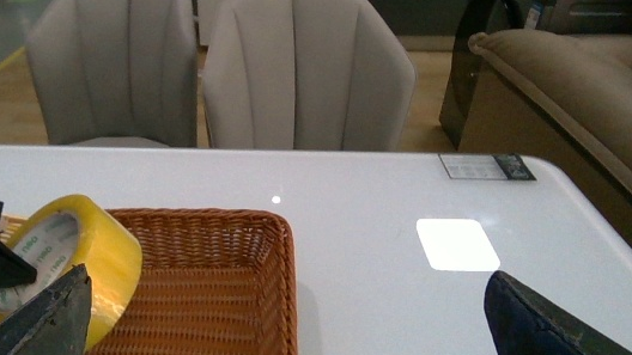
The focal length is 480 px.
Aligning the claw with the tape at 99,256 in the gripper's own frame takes 11.3 cm left and 14.4 cm down.
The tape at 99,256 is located 25.9 cm from the end effector's fingertips.
